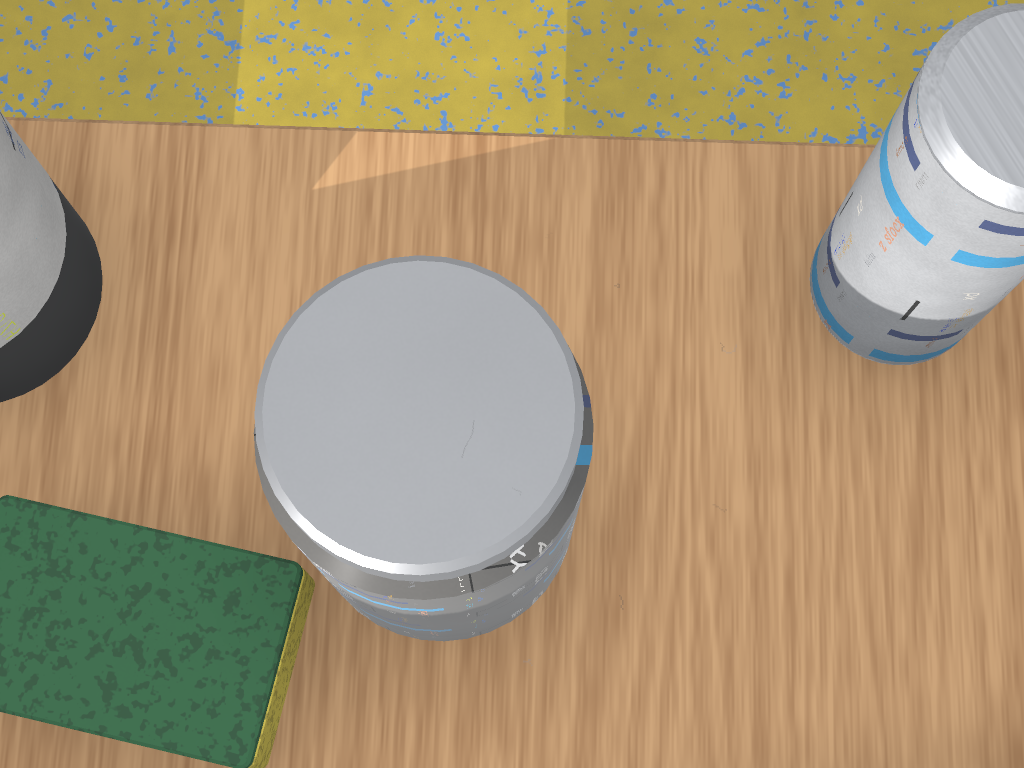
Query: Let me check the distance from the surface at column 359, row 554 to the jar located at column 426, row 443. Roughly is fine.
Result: 3 cm
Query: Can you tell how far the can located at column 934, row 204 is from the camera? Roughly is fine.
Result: 35 cm
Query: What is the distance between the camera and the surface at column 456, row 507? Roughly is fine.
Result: 32 cm
